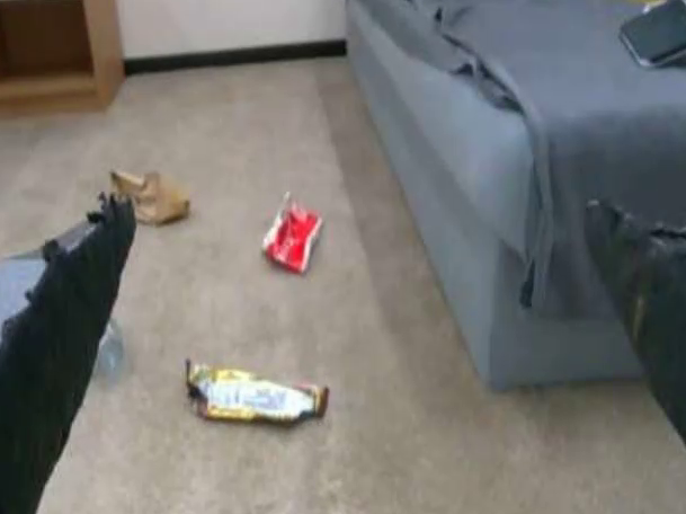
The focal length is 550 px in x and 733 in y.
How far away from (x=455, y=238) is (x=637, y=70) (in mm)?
283

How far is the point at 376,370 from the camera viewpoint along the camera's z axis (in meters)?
0.806

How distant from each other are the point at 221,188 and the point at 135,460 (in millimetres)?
639

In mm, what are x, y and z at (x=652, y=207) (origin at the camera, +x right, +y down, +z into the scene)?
(332, -40, 602)

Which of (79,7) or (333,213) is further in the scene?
(79,7)

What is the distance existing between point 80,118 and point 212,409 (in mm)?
1177

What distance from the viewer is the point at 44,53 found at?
6.025 ft

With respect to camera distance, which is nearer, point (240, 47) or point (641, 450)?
point (641, 450)

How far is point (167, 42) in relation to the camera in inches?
76.40

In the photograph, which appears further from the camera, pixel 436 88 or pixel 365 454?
pixel 436 88

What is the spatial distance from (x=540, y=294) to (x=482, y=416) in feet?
0.599

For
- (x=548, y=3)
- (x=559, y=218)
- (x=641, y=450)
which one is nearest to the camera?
(x=559, y=218)

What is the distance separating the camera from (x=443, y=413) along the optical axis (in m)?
0.743

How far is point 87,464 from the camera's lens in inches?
26.92

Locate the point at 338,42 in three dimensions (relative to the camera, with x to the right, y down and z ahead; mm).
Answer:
(-18, -601, 2023)

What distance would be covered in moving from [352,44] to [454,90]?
3.252ft

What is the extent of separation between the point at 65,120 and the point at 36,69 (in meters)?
0.324

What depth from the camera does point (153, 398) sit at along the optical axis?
2.517 feet

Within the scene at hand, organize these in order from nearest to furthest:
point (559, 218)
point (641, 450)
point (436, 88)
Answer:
point (559, 218) → point (641, 450) → point (436, 88)

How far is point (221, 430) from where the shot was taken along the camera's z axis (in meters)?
0.727

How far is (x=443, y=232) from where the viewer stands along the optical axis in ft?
2.903

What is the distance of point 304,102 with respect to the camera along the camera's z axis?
168.1 cm

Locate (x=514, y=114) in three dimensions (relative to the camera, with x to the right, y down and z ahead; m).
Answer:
(0.190, -0.119, 0.615)
